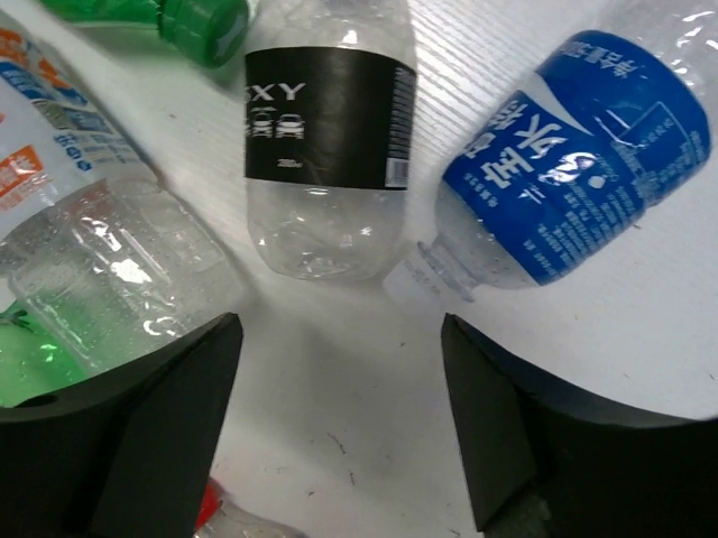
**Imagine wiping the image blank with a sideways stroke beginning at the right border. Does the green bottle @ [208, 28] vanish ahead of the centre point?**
no

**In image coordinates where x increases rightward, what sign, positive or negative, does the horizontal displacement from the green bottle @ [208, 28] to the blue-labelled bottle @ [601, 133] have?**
positive

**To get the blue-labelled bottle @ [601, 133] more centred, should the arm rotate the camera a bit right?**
yes

